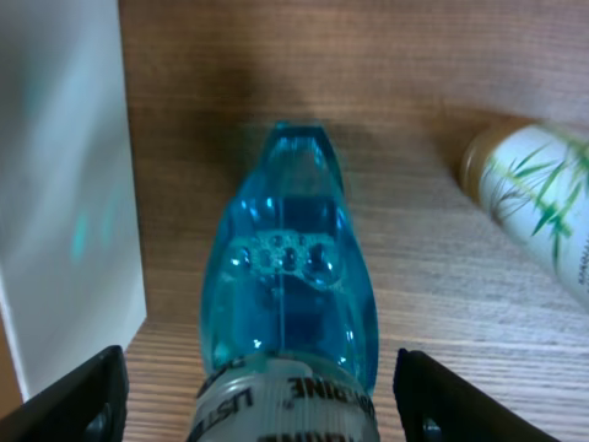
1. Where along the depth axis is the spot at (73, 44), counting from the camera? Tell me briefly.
Maybe 13.8 cm.
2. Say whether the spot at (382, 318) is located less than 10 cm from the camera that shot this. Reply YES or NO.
NO
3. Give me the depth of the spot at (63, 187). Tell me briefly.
Roughly 13.7 cm from the viewpoint.
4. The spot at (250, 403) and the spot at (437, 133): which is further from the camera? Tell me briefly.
The spot at (437, 133).
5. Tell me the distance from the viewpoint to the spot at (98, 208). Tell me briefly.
Maybe 16.5 cm.
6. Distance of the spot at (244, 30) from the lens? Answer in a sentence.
It's about 17.8 cm away.
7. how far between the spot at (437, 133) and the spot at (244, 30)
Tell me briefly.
Around 10.2 cm.
